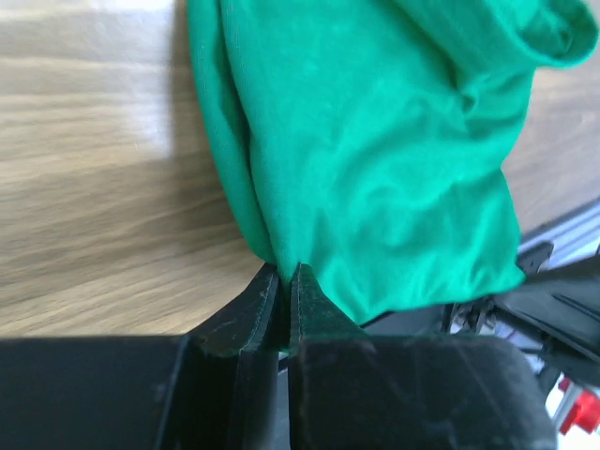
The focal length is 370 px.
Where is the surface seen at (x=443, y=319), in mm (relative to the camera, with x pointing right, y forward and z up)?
(145, 374, -91)

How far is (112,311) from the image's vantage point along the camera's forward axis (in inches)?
6.46

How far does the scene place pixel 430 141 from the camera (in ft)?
0.721

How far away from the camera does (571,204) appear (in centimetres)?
45.4

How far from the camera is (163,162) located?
15.1 cm

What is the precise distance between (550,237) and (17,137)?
52.1 centimetres

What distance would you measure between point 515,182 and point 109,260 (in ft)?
1.113

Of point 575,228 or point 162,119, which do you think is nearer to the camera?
point 162,119

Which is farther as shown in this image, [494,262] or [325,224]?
[494,262]

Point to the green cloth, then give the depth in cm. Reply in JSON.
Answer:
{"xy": [375, 159], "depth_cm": 20.1}

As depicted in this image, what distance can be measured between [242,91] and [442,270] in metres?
0.150

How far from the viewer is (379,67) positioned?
190 mm

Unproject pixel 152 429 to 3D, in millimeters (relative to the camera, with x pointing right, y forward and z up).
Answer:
(-13, 31, -17)

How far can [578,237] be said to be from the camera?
0.514 metres

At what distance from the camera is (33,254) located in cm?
13.7

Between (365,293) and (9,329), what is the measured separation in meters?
0.156

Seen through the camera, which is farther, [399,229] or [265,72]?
[399,229]

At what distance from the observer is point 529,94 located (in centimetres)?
24.5
